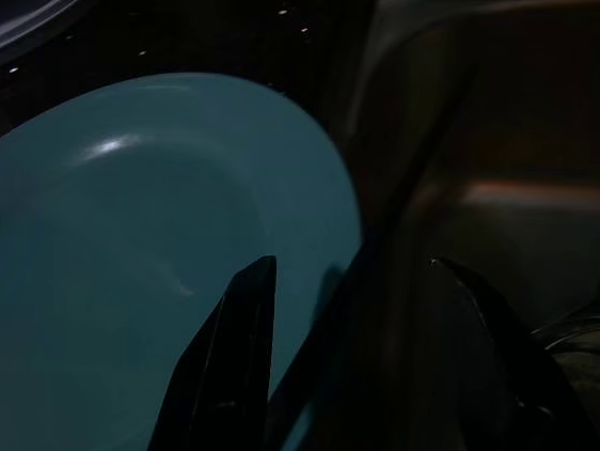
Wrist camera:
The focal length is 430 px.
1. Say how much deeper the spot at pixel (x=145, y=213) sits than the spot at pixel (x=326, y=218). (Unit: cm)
4.4 cm, approximately.
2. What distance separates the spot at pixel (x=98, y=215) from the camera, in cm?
It's roughly 19.7 cm from the lens.
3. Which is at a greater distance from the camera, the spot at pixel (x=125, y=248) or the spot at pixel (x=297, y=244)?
The spot at pixel (x=125, y=248) lies farther out.
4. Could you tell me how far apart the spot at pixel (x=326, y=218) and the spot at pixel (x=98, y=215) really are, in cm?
They're about 11.2 cm apart.
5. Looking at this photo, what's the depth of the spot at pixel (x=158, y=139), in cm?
Somewhere near 20.6 cm.
